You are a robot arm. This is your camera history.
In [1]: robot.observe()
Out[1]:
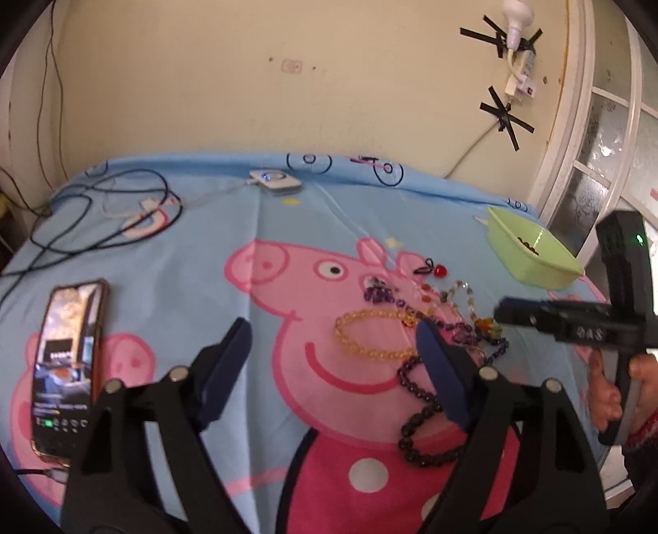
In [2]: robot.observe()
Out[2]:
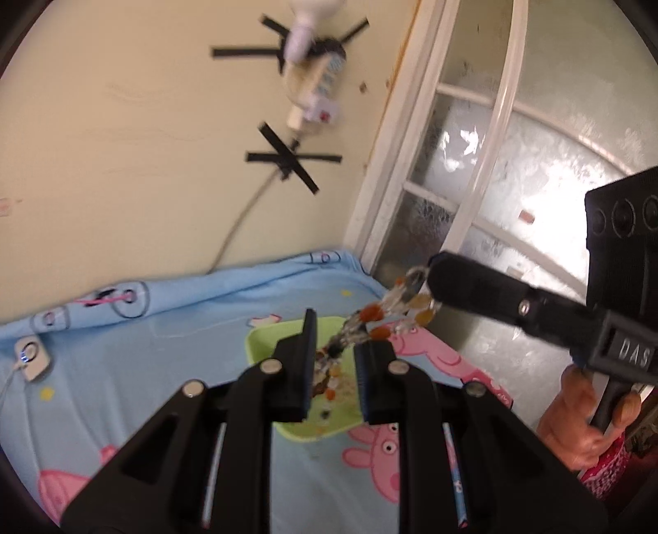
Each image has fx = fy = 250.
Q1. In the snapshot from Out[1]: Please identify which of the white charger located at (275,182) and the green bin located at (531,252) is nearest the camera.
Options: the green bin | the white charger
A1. the green bin

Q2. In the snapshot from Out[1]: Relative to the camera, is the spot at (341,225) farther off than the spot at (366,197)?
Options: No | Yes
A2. No

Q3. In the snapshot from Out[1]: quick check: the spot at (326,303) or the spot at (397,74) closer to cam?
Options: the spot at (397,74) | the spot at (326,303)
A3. the spot at (326,303)

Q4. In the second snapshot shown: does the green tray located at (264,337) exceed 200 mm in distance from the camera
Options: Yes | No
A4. Yes

